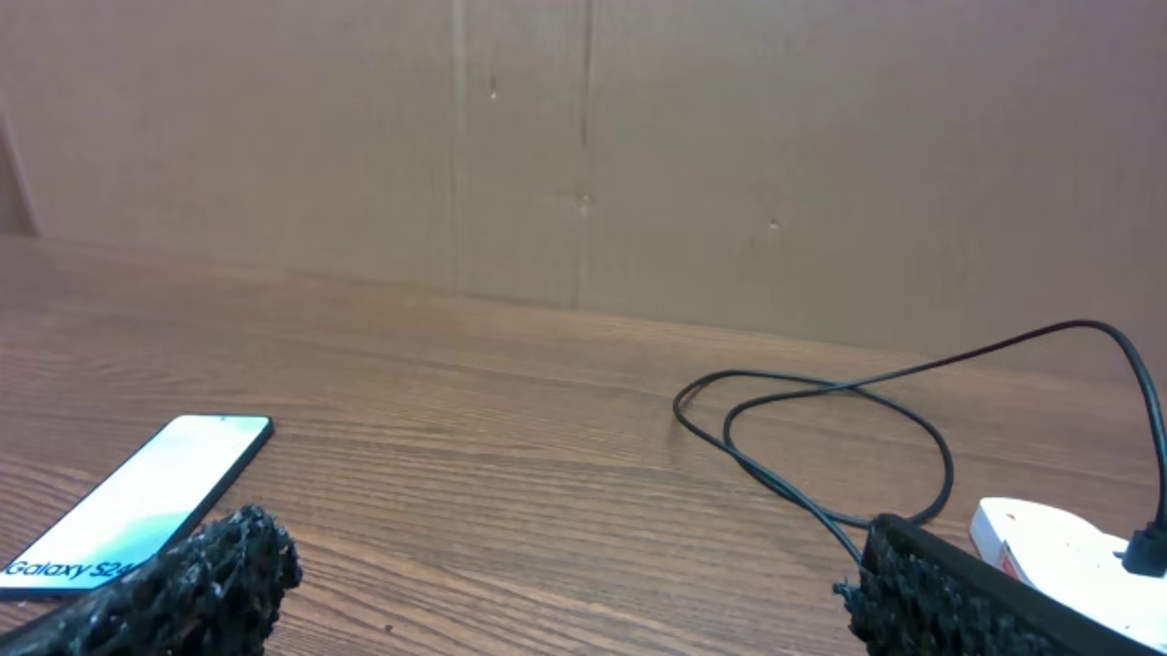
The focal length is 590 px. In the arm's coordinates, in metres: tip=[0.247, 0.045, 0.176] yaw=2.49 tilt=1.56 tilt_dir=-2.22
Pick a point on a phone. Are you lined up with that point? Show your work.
Phone: pixel (148, 503)
Going straight down, the gripper lands: below the image
Error right in the image ≈ -0.255 m
Error up in the image ≈ 0.203 m
Image right, in the arm's axes = (cos(yaw), sin(yaw)) = (cos(2.49), sin(2.49)) = (-0.795, 0.606)
Image up, in the arm's axes = (-sin(yaw), cos(yaw)) = (-0.606, -0.795)
Move = error right × image right + error up × image up = -0.255 × (-0.795, 0.606) + 0.203 × (-0.606, -0.795) = (0.080, -0.316) m
New position = tip + move = (0.247, 0.045) + (0.080, -0.316) = (0.327, -0.271) m
Distance to move = √(0.080² + (-0.316)²) = 0.326 m
Lined up (within 0.02 m)? 0.326 ≥ 0.02, so no
